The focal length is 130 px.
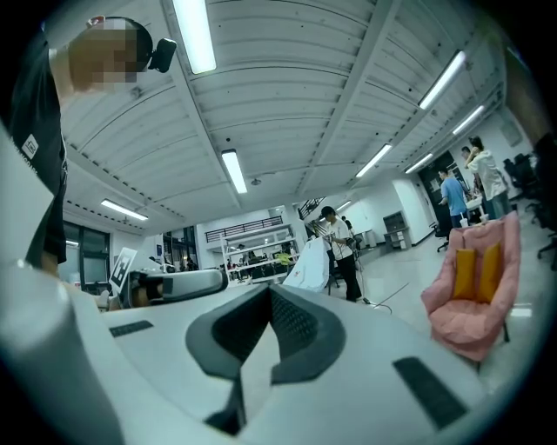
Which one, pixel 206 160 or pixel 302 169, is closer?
pixel 206 160

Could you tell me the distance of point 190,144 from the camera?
156.2 centimetres

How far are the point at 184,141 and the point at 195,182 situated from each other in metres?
1.01

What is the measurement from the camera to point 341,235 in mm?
1804

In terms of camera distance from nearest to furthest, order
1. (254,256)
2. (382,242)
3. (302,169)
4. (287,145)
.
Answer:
(287,145), (302,169), (254,256), (382,242)

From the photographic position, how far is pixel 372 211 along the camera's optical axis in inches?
170.97

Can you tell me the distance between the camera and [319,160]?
7.972 feet

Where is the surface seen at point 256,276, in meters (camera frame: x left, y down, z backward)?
(0.364, 1.350, -3.069)

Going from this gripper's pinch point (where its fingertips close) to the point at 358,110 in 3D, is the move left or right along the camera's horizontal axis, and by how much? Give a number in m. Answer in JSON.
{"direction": "right", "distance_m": 1.426}

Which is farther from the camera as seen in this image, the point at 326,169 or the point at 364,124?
the point at 326,169

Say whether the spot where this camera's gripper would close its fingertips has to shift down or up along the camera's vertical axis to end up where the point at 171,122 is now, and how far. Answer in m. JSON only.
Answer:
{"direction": "up", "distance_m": 1.280}

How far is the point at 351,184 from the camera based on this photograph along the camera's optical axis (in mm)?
4022

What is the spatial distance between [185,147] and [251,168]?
127.5 centimetres

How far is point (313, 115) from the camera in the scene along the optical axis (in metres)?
1.60

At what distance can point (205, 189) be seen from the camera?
105.35 inches

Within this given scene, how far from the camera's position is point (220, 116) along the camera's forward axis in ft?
4.40

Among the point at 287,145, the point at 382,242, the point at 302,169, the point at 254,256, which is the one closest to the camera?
the point at 287,145

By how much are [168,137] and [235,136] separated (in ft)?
3.12

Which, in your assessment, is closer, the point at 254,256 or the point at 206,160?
the point at 206,160

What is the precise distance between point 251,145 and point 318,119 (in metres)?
1.14

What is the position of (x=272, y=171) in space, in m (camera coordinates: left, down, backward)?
(-0.035, -1.082, -2.724)

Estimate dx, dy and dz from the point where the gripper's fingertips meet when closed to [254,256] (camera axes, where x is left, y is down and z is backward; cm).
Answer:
(41.5, 83.7, -314.9)

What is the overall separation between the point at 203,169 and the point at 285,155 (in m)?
1.56

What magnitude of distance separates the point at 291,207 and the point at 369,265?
297.0 centimetres

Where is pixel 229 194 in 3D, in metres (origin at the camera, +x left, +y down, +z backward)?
(1.023, -0.675, -3.098)

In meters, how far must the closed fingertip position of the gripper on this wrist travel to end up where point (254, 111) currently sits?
1.99

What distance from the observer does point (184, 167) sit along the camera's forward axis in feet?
6.27
